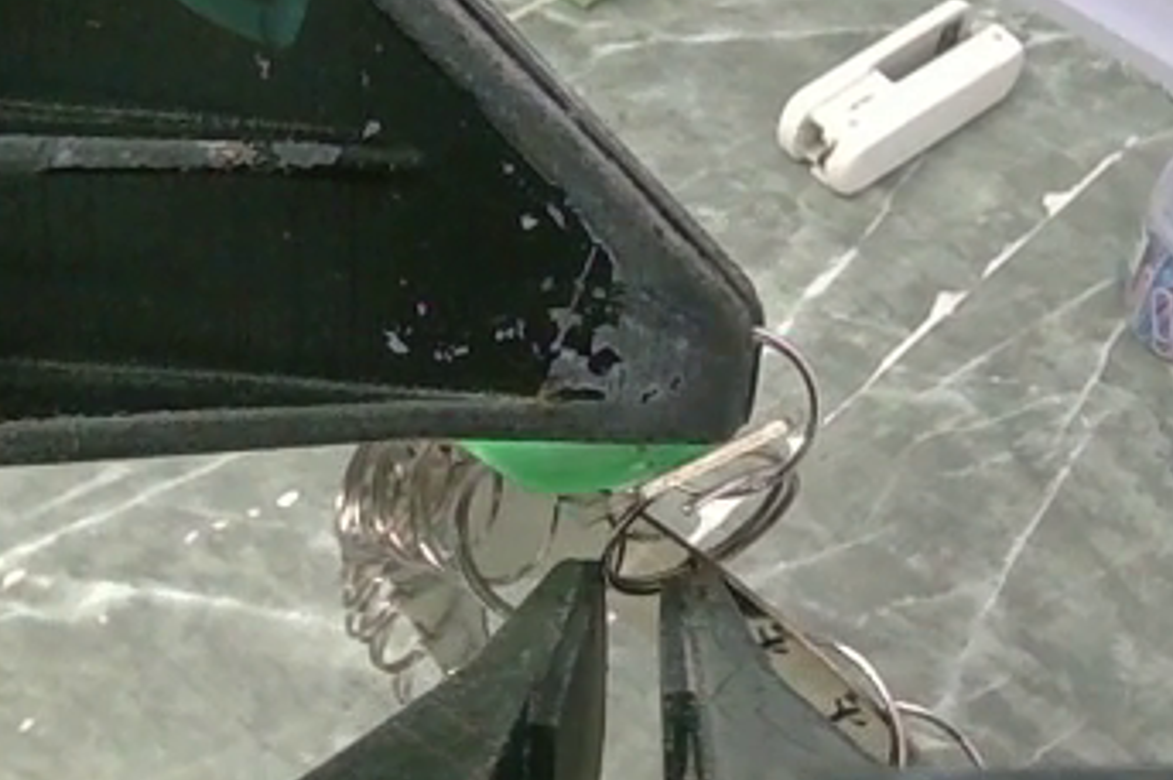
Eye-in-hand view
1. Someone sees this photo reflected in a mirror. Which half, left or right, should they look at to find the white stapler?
Left.
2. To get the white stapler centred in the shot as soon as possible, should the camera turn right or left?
Right.
